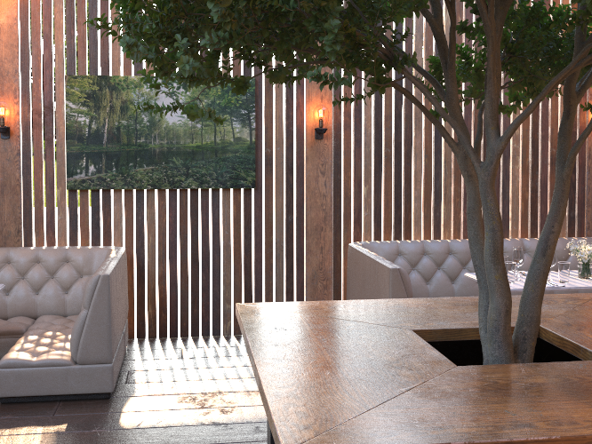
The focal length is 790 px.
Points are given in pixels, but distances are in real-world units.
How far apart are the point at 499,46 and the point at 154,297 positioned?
5114 millimetres

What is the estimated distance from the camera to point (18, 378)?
5274 mm

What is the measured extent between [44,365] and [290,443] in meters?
3.85

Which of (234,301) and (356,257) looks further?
(234,301)

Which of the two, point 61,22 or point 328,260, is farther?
point 328,260

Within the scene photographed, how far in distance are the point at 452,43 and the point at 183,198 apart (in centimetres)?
460

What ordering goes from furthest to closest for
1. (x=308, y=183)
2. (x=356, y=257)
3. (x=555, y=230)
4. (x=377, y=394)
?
(x=308, y=183)
(x=356, y=257)
(x=555, y=230)
(x=377, y=394)

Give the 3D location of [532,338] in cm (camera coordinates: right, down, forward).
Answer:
(83, 41, 275)

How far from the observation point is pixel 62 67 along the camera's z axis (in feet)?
22.4

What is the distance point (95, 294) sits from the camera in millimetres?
5300

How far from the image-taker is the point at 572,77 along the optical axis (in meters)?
2.78

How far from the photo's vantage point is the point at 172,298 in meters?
7.12

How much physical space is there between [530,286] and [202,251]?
4.68 metres

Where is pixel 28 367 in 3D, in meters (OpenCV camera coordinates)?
(-1.78, 0.96, 5.28)

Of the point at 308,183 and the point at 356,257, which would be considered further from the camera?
the point at 308,183

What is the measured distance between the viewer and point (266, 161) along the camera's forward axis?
713 cm

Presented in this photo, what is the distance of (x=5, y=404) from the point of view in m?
5.30

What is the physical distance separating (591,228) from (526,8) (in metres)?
4.50

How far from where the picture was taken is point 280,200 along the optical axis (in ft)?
23.6

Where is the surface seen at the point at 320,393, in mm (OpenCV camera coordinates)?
(69, 479, 2218)

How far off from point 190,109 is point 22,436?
256 centimetres

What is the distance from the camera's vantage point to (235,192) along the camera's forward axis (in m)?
7.11

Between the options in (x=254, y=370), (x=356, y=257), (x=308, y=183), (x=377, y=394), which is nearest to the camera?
(x=377, y=394)
